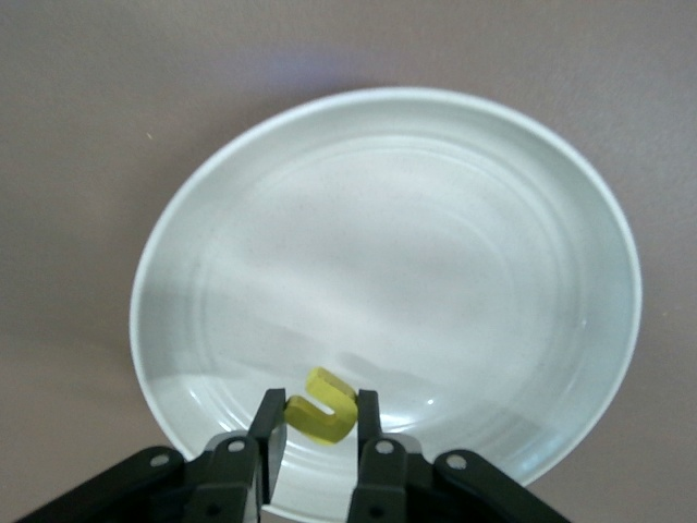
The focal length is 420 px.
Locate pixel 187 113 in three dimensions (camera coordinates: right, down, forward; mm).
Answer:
(-59, -54, 151)

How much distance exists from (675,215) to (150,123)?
8.35 inches

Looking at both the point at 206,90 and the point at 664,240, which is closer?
the point at 206,90

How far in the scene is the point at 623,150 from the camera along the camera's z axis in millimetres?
164

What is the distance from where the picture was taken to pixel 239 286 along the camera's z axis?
0.564ft

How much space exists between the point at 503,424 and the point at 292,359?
0.106m

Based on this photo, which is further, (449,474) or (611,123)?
(611,123)

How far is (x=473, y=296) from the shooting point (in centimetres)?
18.0

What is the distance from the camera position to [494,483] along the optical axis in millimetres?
101

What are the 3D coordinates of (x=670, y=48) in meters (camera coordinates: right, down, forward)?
(0.115, -0.077, 0.150)

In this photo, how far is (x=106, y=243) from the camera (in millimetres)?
168

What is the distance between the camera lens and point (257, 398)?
0.193 metres

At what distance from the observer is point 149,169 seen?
15.8 centimetres

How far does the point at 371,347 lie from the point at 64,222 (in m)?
0.135

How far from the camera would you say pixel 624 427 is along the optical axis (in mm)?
218

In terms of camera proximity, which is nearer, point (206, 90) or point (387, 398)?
point (206, 90)

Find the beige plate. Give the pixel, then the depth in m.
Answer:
(436, 229), 0.168 m

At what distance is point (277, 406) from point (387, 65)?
0.126 metres
